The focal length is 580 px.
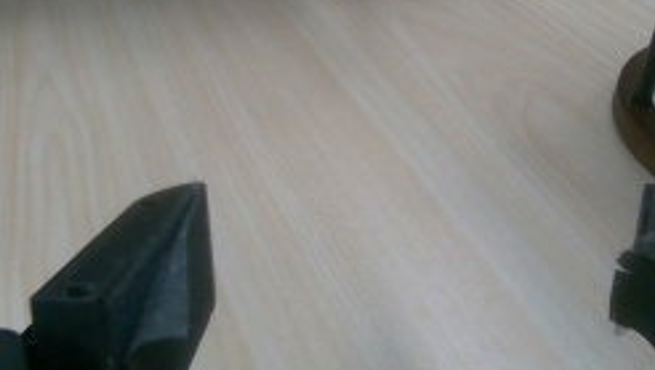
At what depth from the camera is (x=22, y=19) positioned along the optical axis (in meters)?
0.324

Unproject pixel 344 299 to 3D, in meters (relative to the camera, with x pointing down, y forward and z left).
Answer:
(0.036, 0.184, -0.006)

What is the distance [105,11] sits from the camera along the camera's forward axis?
324 millimetres

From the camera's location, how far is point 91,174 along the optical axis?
9.24 inches

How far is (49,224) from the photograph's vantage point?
8.58 inches

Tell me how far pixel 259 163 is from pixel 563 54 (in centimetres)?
15.1

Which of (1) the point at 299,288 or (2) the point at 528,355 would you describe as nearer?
(2) the point at 528,355

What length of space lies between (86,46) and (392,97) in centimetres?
16.1

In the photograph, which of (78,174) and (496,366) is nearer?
(496,366)

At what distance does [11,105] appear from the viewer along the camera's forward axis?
0.886ft

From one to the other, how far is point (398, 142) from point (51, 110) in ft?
0.511

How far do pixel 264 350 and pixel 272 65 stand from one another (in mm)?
148

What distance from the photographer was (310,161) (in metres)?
0.230

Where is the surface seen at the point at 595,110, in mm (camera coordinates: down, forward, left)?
(-31, 236, -113)

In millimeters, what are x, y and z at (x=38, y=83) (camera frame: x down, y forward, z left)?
(-48, 281, 136)

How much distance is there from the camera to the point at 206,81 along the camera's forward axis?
0.893 ft

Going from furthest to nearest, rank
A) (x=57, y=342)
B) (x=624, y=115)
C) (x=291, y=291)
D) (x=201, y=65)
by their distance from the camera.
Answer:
(x=201, y=65) → (x=624, y=115) → (x=291, y=291) → (x=57, y=342)

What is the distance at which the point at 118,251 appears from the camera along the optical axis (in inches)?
3.03

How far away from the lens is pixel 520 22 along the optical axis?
0.940 ft

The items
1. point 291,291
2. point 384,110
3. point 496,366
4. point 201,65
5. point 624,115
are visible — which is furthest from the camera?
point 201,65

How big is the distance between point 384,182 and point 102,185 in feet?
0.358

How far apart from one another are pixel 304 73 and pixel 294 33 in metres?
0.036

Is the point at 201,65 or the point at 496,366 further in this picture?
the point at 201,65
